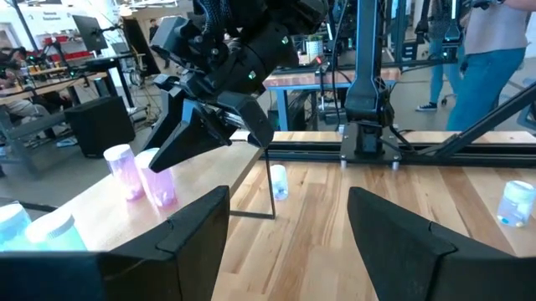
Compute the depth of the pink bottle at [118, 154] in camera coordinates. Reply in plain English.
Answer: Close to 29.8 cm.
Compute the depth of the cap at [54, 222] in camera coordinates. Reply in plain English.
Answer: Close to 18.7 cm.
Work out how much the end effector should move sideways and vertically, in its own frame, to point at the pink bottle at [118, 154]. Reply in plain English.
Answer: Move 17.8 cm left and 4.8 cm down.
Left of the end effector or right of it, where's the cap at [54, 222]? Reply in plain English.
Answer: I'm going with left.
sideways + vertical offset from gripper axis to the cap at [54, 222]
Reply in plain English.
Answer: It's 16.0 cm left and 5.4 cm down.
